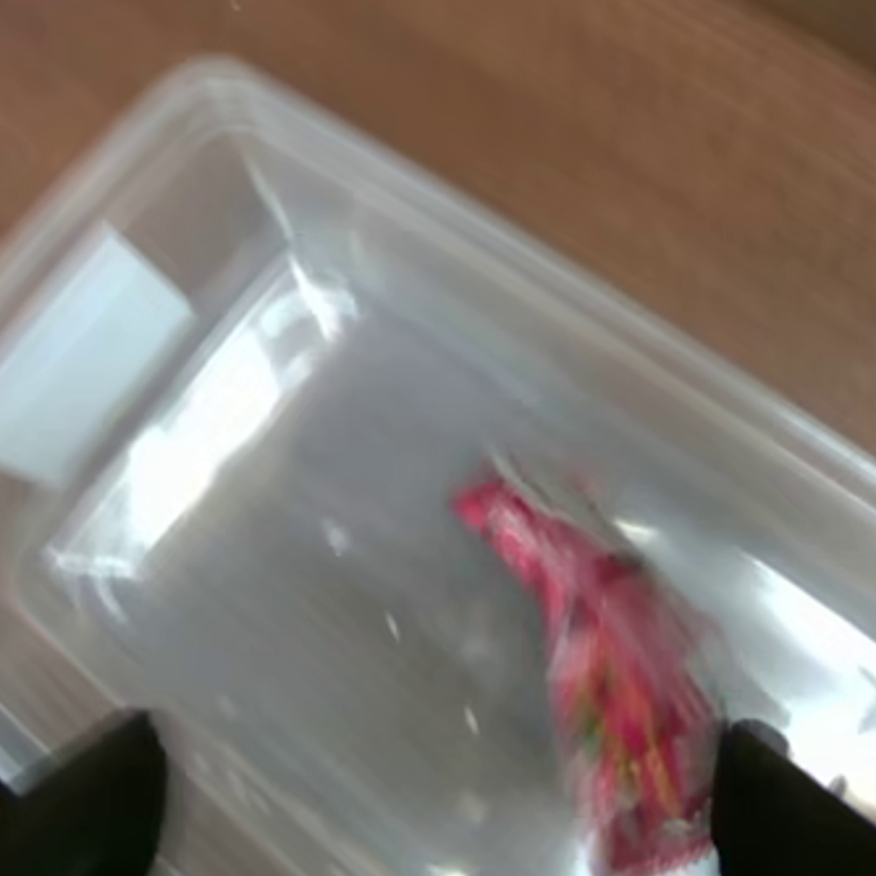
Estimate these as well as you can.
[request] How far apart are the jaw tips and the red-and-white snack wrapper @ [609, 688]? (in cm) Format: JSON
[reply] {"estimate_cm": 15.8}
